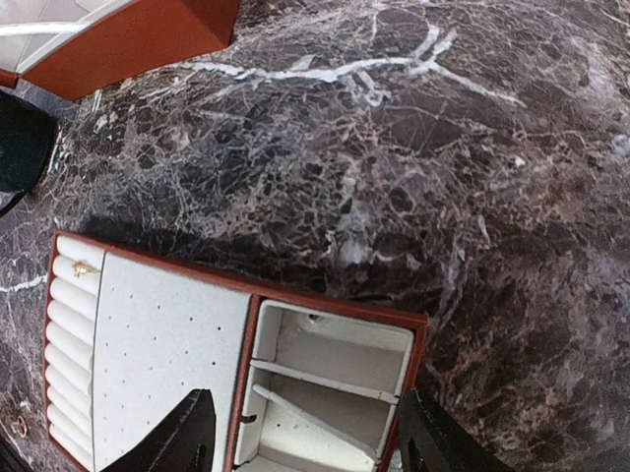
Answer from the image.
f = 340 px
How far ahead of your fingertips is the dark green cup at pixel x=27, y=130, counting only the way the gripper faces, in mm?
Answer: 157
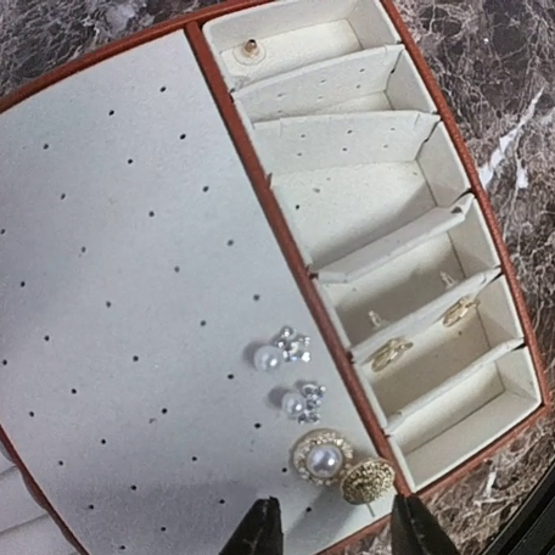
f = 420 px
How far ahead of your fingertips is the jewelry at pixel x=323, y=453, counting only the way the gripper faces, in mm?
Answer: 15
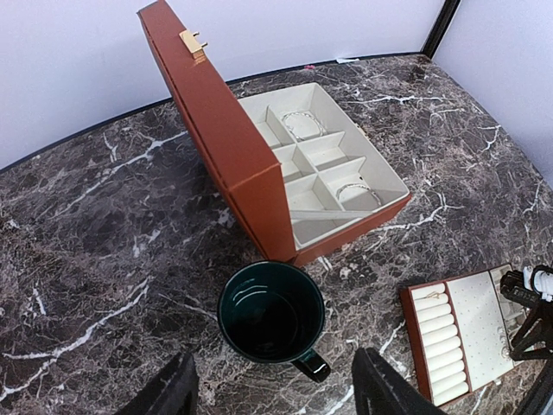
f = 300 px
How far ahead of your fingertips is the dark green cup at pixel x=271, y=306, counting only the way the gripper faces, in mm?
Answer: 174
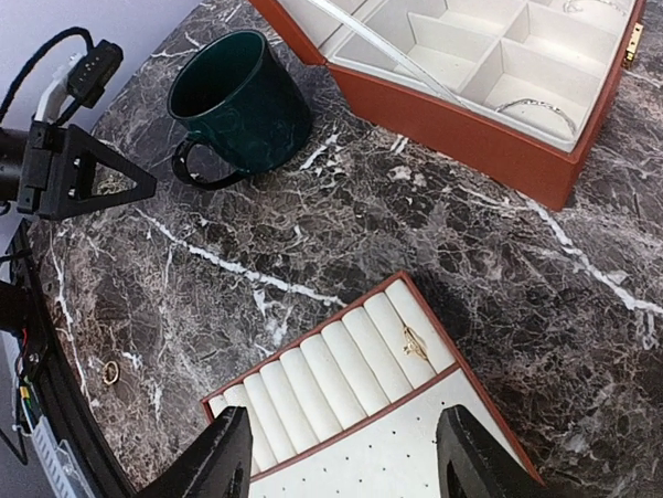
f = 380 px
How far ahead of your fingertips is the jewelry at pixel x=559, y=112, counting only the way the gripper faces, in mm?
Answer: 173
